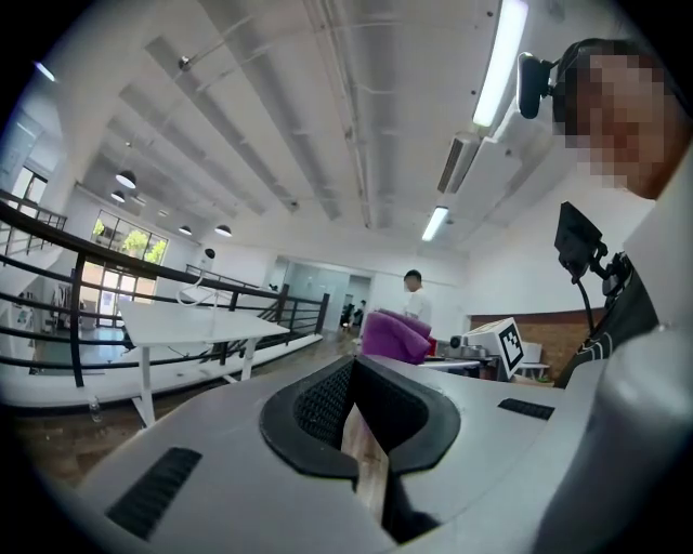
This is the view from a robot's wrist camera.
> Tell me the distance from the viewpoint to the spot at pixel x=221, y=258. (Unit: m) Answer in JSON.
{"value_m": 6.03}
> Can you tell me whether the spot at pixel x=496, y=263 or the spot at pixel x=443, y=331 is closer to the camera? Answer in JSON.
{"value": "spot at pixel x=496, y=263"}
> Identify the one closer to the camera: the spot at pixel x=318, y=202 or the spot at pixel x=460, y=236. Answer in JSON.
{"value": "spot at pixel x=460, y=236"}
